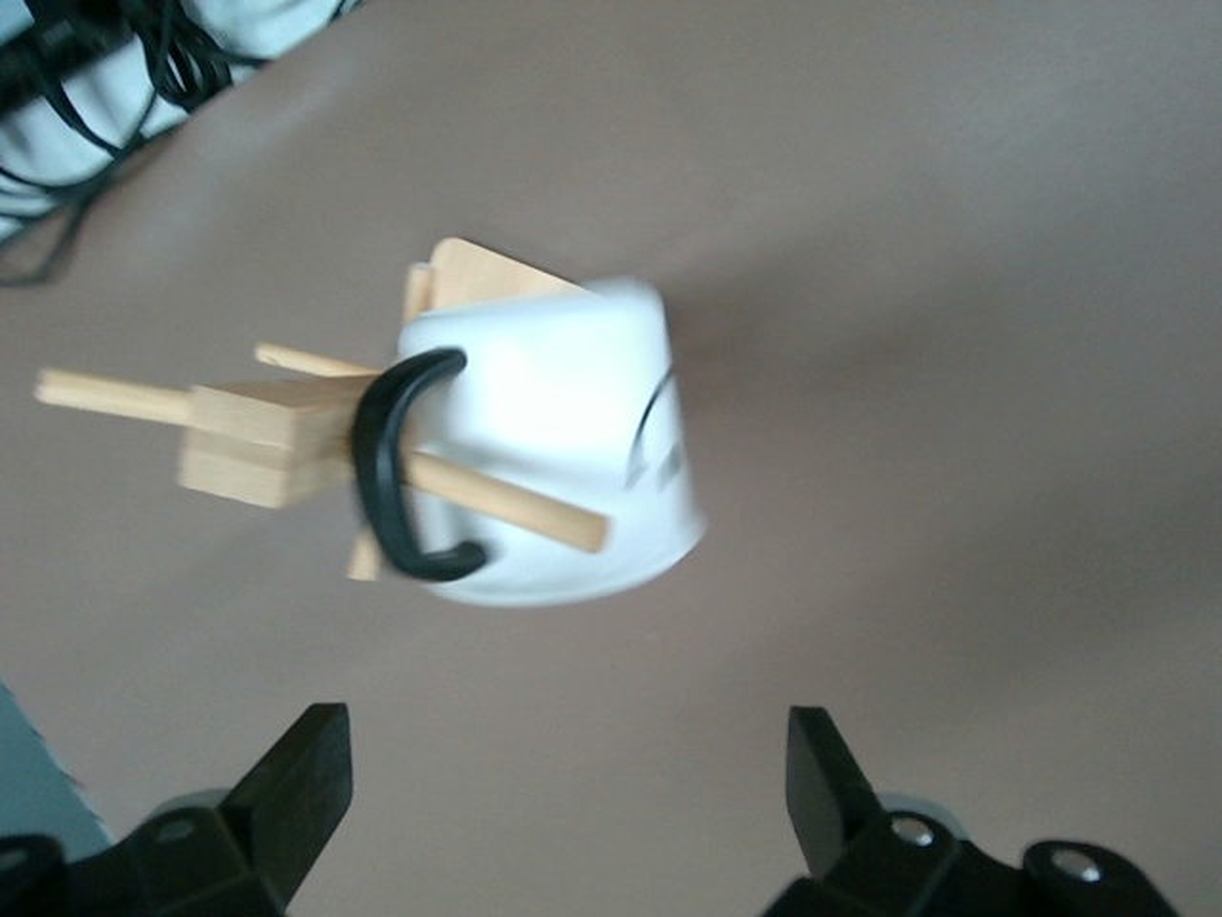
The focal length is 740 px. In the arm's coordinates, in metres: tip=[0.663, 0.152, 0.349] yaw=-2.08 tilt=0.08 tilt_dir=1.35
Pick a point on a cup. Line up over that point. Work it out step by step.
Cup: at (562, 430)
Where the gripper would land: (643, 499)
Error right in the image ≈ -0.010 m
Error up in the image ≈ 0.067 m
Image right, in the arm's axes = (cos(yaw), sin(yaw)) = (cos(-2.08), sin(-2.08)) = (-0.487, -0.873)
Image up, in the arm's axes = (-sin(yaw), cos(yaw)) = (0.873, -0.487)
Move = error right × image right + error up × image up = -0.010 × (-0.487, -0.873) + 0.067 × (0.873, -0.487) = (0.063, -0.024) m
Target = tip + move = (0.663, 0.152) + (0.063, -0.024) = (0.726, 0.128) m
Distance to move = √(0.063² + (-0.024)²) = 0.067 m
Lined up before moving (within 0.02 m)? 0.067 ≥ 0.02, so no
